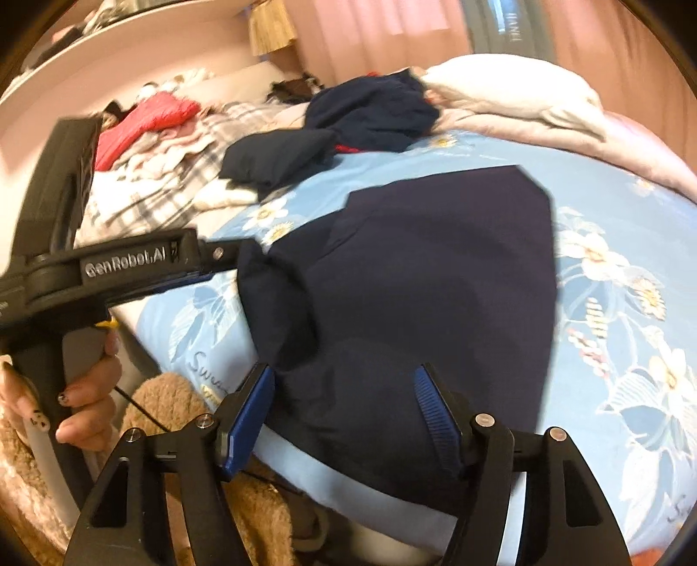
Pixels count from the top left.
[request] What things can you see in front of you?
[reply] I can see a bed with a blue floral sheet, dark folded fabric, piles of clothes, a white pillow, curtains, and a hand holding a black gripper.
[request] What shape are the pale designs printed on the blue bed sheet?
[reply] Flowers and leaves
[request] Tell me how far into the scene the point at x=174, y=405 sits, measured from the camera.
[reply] approx. 9.6 inches
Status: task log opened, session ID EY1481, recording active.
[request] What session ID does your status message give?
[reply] The session ID is EY1481.
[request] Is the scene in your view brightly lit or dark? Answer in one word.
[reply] Bright
